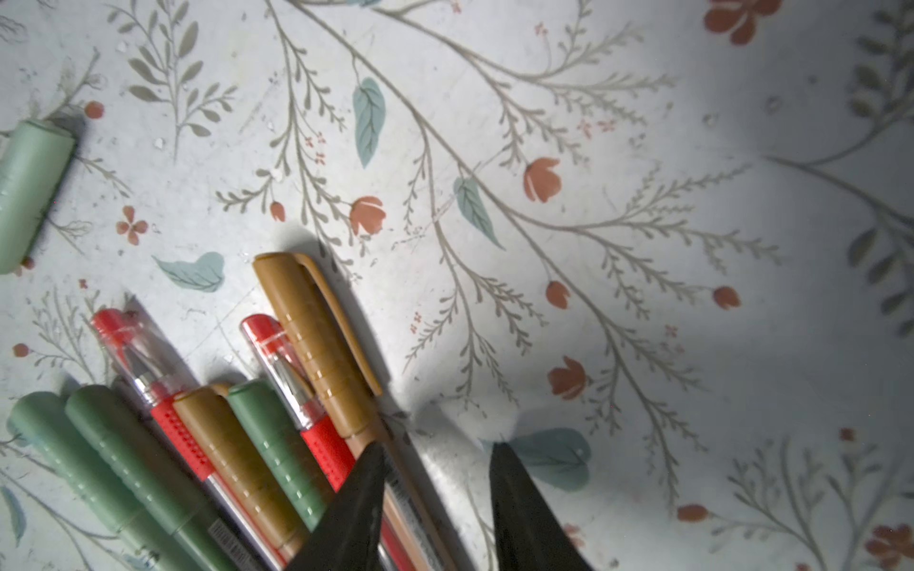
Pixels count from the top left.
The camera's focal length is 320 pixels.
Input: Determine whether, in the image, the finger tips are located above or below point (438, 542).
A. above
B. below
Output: A
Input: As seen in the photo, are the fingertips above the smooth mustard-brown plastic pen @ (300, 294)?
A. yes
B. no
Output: B
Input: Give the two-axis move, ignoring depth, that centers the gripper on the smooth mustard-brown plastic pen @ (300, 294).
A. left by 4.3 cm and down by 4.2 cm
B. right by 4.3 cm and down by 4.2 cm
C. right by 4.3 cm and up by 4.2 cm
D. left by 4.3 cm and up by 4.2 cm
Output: D
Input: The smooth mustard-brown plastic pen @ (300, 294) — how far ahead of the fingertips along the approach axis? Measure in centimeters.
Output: 2.0 cm
